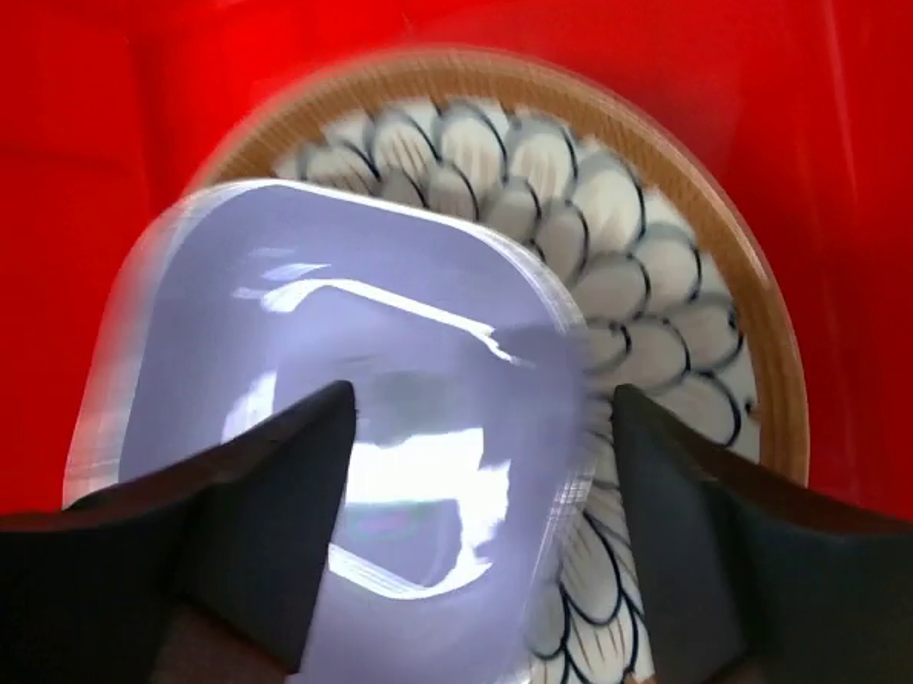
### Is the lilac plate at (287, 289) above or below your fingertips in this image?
Above.

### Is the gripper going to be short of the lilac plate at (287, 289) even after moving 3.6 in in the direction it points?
No.

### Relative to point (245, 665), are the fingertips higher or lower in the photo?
Higher.

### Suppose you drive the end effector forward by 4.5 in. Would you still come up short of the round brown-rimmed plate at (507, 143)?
No.

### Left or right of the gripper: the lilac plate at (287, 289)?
left

